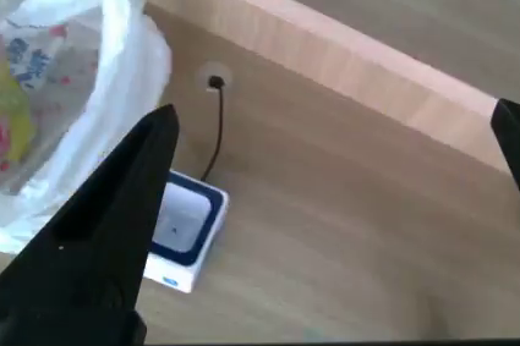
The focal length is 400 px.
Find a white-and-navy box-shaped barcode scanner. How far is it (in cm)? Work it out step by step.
Pixel: (193, 209)
Opposite edges: (166, 285), (201, 182)
Size in pixels = sqrt((201 - 166)^2 + (285 - 182)^2) = 109 px
Physical size: about 12.2 cm
Depth = focal length * physical size / size in pixels = 400 * 12.2 / 109 = 44.8 cm
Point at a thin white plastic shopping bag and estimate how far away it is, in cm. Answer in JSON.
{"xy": [87, 47], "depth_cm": 56.6}
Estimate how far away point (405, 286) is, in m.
0.536
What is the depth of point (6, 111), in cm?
44.5
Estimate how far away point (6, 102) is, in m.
0.445
